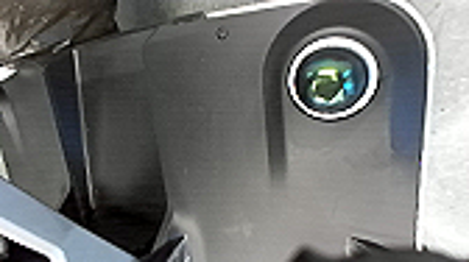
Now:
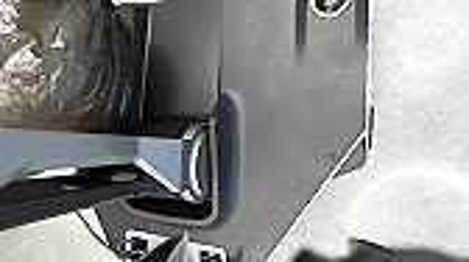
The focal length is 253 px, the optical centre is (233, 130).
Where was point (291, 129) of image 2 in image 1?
out of view
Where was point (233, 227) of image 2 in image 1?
out of view
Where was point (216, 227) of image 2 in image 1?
out of view
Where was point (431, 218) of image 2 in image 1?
out of view
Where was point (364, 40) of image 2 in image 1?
[408, 170]
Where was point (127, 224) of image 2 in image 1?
out of view
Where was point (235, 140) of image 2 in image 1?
out of view
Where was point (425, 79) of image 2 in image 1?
out of view
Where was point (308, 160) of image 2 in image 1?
out of view
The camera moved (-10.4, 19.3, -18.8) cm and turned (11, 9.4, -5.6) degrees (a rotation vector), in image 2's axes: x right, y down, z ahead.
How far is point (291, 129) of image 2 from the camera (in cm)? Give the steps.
In image 1: out of view, so can't triangulate
Estimated depth ≈ 38.8 cm
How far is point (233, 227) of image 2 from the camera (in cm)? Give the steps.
In image 1: out of view, so can't triangulate
Estimated depth ≈ 41.8 cm
